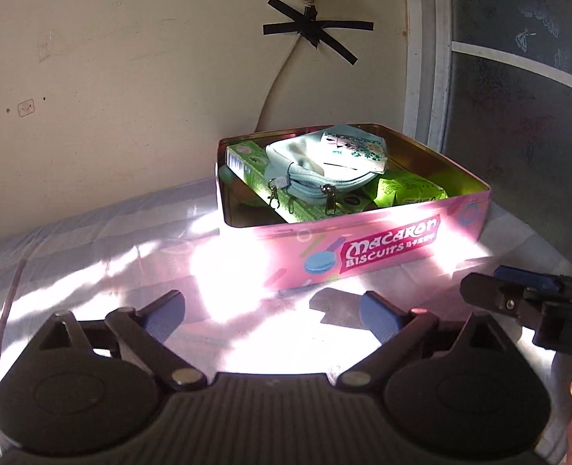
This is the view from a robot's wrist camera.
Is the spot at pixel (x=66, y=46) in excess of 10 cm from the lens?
Yes.
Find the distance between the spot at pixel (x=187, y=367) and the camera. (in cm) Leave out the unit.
6.3
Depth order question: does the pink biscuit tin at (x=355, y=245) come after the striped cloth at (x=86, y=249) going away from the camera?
No.
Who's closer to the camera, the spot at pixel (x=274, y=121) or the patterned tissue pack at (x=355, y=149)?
patterned tissue pack at (x=355, y=149)
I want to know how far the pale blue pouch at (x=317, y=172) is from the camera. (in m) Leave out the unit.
0.266
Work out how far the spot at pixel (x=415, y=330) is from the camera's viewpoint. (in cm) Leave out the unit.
8.3
